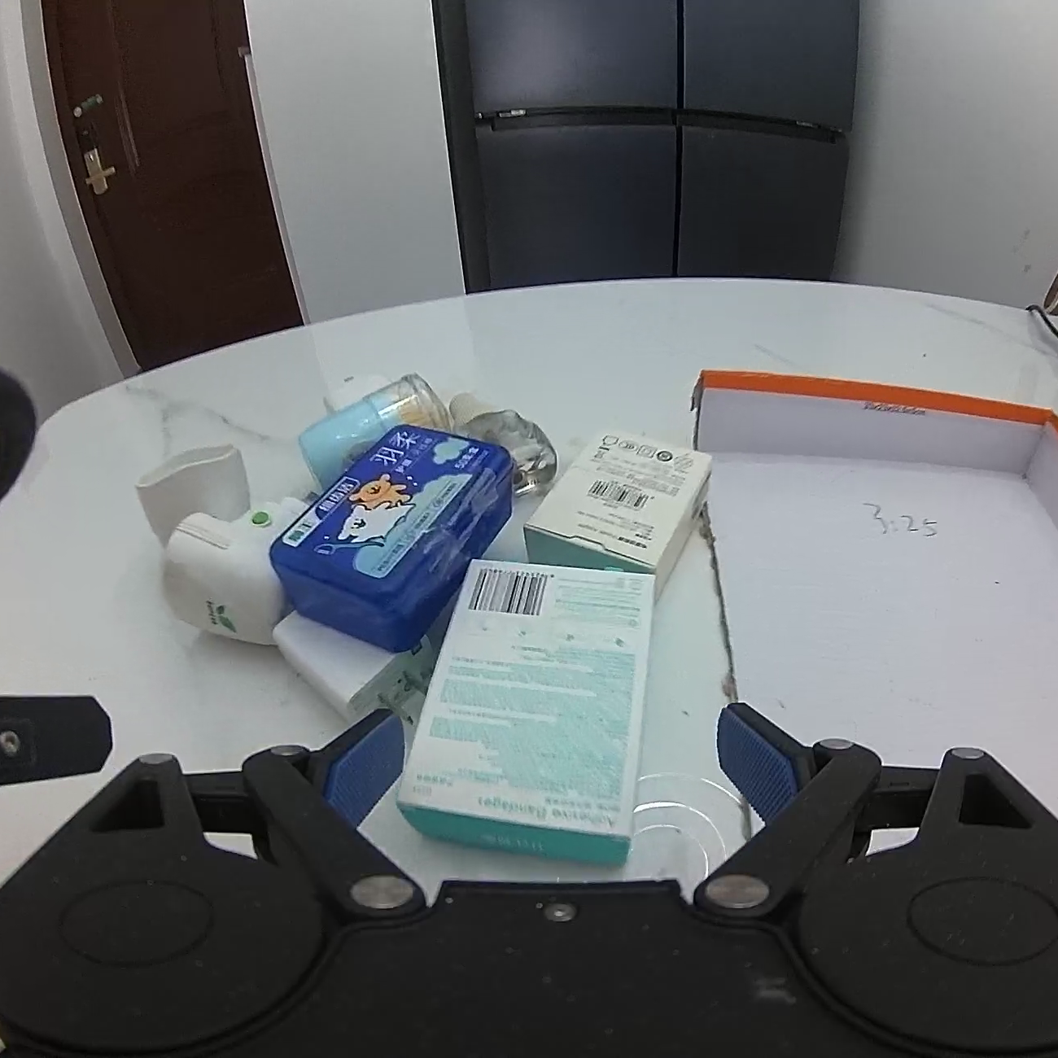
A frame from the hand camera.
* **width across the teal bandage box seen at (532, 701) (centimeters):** 6.7
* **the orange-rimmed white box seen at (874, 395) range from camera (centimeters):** 27.6
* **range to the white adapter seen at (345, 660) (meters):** 0.202
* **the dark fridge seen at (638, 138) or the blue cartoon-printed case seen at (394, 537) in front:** blue cartoon-printed case
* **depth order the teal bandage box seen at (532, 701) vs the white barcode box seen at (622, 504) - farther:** white barcode box
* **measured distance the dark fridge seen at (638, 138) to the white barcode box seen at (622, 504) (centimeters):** 109.2
